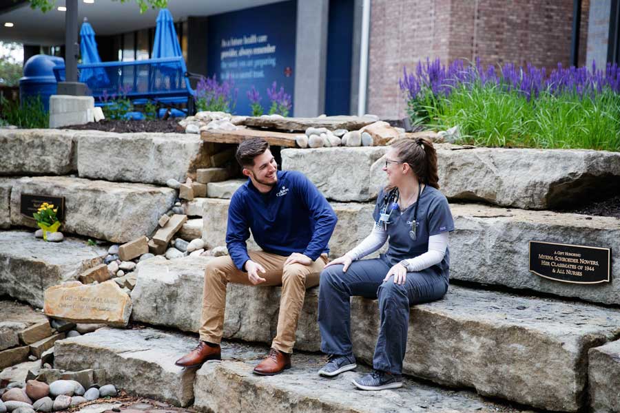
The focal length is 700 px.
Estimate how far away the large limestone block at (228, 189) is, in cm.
603.5
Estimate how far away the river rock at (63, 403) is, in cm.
393.9
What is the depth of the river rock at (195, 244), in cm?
557.4
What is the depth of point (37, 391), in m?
4.076
